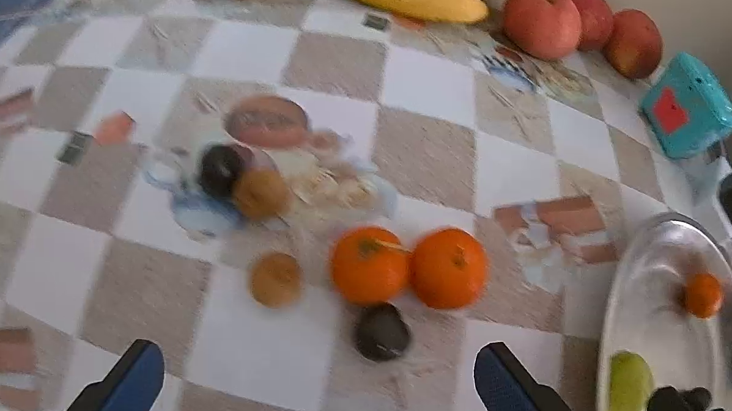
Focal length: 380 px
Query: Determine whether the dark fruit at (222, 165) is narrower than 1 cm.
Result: No
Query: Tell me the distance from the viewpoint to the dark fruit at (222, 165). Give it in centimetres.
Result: 18.5 cm
